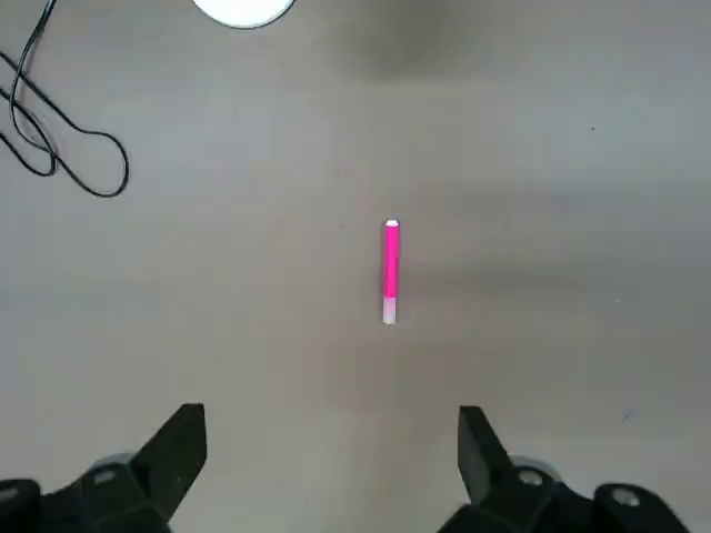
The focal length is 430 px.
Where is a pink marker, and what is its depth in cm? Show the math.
Pixel: (391, 261)
Opposite edges: (389, 323), (392, 220)
Size in pixels = √((392 − 389)² + (323 − 220)²) = 103 px
Real size ≈ 13.3 cm
Distance from the camera = focal length × real size ÷ size in pixels = 430 × 13.3 ÷ 103 = 55.5 cm
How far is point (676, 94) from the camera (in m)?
0.500
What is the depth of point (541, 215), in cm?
53.4
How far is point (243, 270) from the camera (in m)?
0.551
